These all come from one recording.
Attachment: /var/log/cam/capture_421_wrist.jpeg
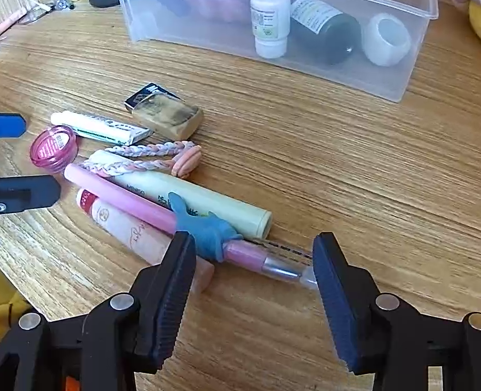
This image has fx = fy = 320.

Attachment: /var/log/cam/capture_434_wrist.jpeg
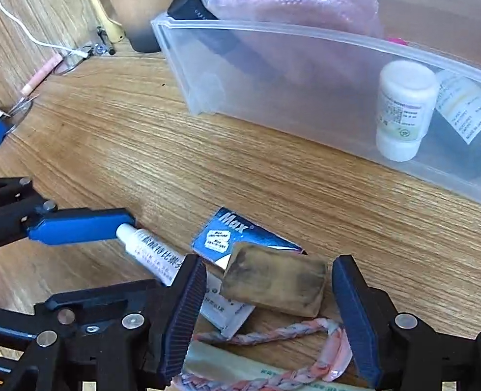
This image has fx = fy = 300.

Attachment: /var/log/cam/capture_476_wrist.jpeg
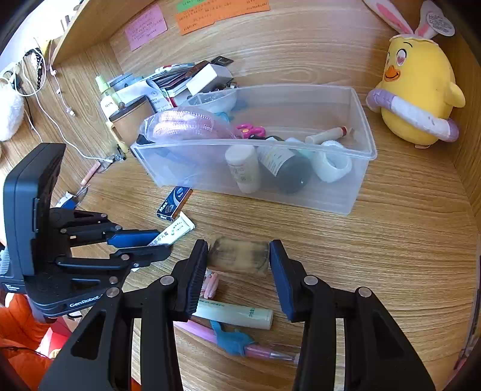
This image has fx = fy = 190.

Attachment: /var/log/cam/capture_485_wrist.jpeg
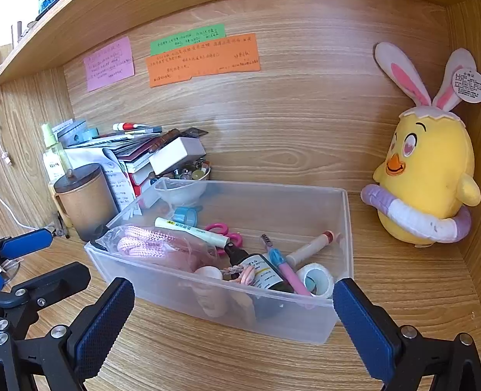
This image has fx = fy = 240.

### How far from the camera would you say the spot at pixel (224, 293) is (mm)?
168 mm.

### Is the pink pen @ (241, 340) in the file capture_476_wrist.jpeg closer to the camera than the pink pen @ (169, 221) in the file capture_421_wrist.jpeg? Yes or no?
Yes.

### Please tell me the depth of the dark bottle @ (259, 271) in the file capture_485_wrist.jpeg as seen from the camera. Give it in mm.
210 mm.

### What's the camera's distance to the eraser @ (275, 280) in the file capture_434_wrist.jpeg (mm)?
114 mm.

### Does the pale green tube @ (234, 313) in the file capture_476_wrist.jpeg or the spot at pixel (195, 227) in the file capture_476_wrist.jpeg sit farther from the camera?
The spot at pixel (195, 227) in the file capture_476_wrist.jpeg.

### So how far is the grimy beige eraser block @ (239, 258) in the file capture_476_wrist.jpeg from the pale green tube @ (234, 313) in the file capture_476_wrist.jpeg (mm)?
42 mm.

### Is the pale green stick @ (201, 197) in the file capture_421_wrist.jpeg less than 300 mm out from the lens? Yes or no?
Yes.

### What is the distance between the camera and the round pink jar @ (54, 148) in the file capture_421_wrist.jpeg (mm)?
181 mm.

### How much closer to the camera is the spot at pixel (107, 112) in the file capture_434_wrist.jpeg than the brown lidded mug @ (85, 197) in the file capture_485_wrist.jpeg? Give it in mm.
59 mm.

